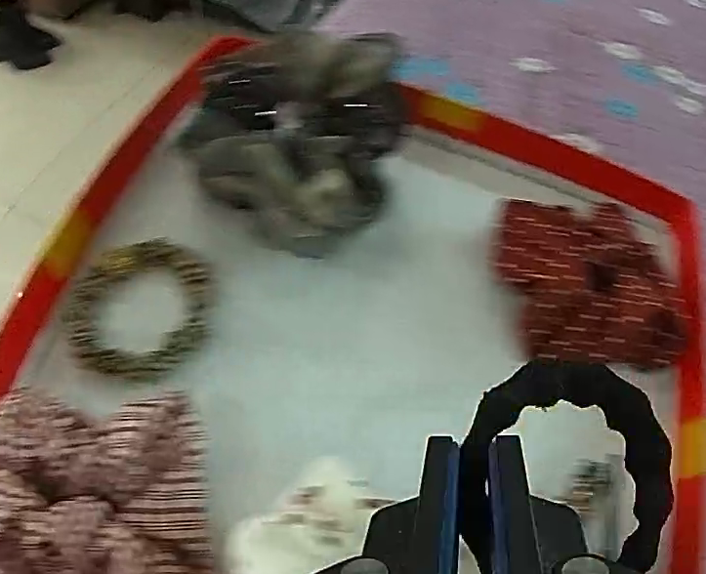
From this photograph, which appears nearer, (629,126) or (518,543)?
(518,543)

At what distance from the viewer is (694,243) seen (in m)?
0.259

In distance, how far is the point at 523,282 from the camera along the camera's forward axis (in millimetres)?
238

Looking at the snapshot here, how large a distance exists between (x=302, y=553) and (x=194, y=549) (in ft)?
0.160

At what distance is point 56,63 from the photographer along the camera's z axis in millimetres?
1494

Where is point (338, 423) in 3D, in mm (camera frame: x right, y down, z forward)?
(-6, 50, 217)

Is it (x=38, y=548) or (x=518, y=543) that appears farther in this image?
(x=38, y=548)

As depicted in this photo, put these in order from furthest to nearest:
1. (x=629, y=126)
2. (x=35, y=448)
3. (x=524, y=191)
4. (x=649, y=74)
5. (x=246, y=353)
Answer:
1. (x=649, y=74)
2. (x=629, y=126)
3. (x=524, y=191)
4. (x=246, y=353)
5. (x=35, y=448)

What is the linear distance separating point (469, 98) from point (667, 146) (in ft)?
0.438

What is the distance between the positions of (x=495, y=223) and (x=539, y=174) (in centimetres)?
4.4

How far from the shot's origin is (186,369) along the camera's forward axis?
21.9 centimetres

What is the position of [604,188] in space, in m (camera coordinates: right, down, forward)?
(0.128, -0.052, 0.287)

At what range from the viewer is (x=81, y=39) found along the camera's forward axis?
5.095 feet

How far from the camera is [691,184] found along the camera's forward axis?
32.2cm

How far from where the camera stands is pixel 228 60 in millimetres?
243

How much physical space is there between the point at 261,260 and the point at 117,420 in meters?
0.095

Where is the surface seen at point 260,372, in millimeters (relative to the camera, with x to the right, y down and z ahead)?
(-35, 32, 223)

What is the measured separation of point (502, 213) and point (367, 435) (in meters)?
0.109

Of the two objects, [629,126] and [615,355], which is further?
[629,126]

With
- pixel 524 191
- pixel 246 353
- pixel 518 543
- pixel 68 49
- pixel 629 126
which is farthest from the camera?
pixel 68 49

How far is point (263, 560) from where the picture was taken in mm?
146

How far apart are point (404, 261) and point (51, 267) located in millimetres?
148

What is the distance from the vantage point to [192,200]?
10.19 inches
